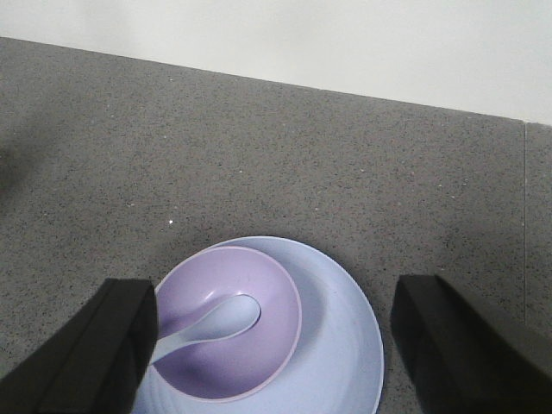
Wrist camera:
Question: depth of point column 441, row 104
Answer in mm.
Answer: 583

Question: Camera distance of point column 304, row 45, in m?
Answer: 0.583

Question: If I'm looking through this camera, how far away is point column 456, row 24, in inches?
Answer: 19.5

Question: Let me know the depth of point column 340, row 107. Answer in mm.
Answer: 602

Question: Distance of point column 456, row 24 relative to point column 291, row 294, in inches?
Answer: 14.3

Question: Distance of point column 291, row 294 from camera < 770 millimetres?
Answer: yes

